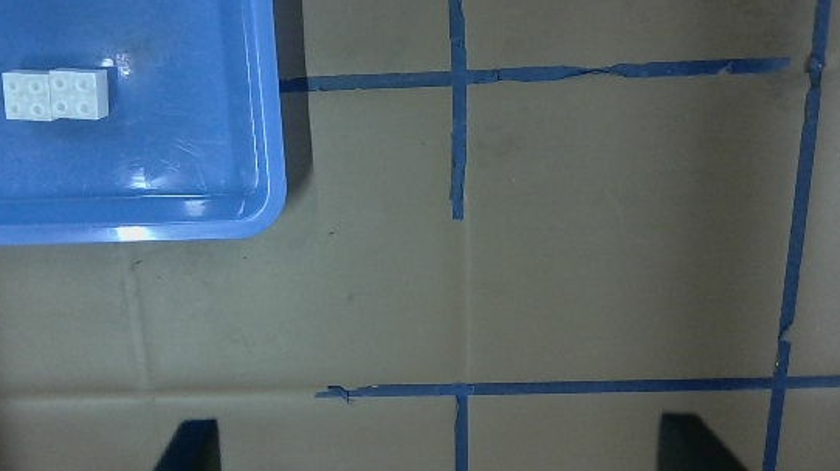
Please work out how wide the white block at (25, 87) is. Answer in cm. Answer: 3.2 centimetres
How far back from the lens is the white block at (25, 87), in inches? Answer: 19.1 inches
